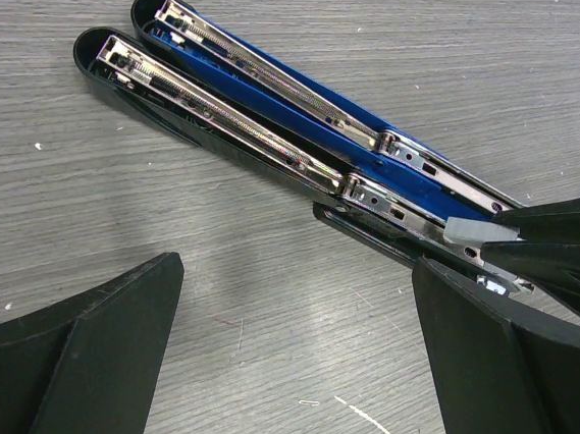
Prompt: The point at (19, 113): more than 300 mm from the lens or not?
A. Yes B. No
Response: B

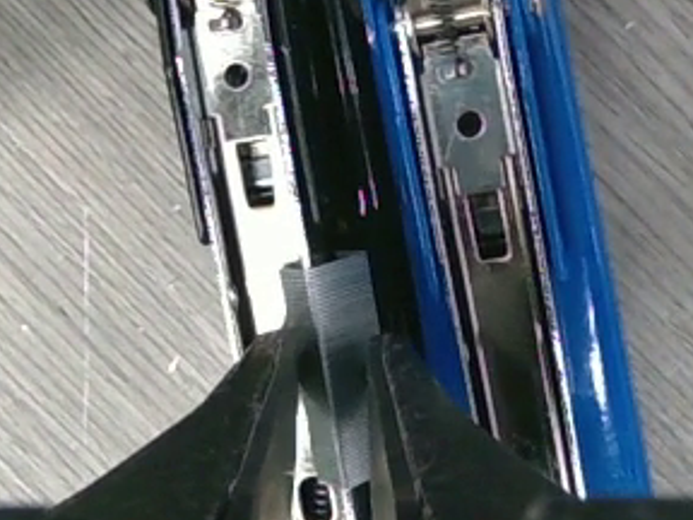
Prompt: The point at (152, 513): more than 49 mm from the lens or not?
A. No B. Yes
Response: B

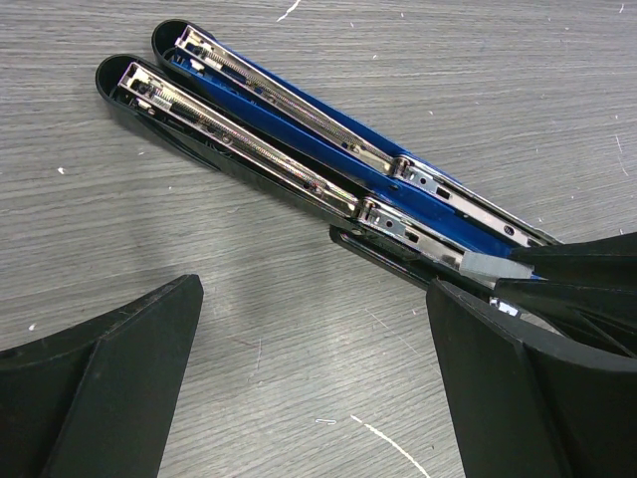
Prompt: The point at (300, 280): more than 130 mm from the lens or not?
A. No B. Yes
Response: B

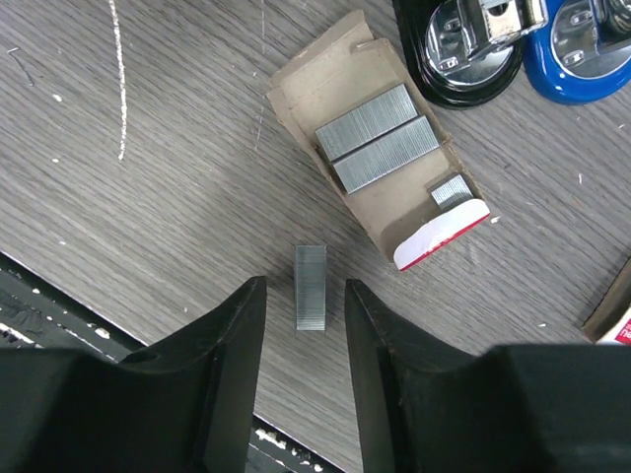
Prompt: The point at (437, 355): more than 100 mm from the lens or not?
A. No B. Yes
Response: A

